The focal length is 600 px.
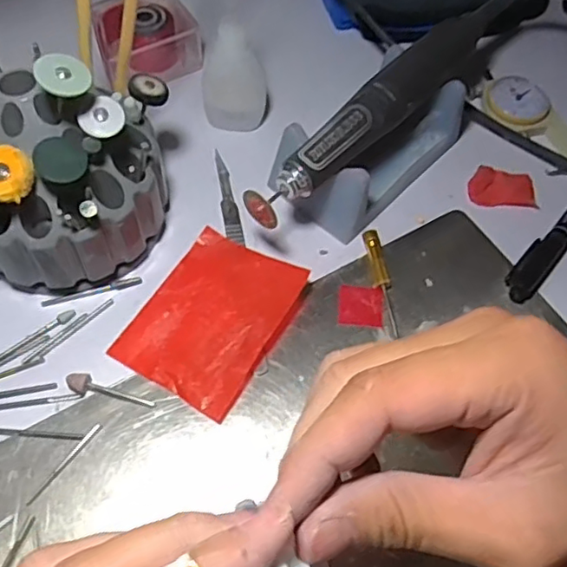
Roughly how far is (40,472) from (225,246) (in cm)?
14.1

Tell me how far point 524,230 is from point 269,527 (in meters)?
0.251

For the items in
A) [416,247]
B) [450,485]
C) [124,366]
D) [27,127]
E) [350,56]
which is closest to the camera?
[450,485]

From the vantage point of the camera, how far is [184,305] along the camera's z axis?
299mm

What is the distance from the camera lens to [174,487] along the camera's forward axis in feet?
0.832

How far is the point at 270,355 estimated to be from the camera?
0.290 m

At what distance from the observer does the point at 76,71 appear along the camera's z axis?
0.242m

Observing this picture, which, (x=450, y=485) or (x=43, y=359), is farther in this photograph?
(x=43, y=359)

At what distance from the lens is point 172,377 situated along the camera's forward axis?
0.908ft

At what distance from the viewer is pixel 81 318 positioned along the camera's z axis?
295 mm

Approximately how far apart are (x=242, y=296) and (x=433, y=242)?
0.111m

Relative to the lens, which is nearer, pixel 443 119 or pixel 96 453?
pixel 96 453

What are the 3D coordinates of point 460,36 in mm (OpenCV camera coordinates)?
(98, -137, 345)

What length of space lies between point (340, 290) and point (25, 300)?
0.159m

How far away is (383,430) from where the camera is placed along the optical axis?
0.160 meters

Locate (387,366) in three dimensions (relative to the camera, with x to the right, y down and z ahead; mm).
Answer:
(29, 23, 166)

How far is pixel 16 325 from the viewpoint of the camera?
0.954 ft

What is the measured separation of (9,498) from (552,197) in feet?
1.054

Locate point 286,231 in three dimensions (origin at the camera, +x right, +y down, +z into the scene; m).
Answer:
(0.002, -0.028, 0.329)

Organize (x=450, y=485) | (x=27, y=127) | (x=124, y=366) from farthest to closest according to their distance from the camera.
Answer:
(x=124, y=366) → (x=27, y=127) → (x=450, y=485)

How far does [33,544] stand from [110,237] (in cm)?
13.5

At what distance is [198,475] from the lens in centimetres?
25.7

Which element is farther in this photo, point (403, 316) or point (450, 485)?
point (403, 316)
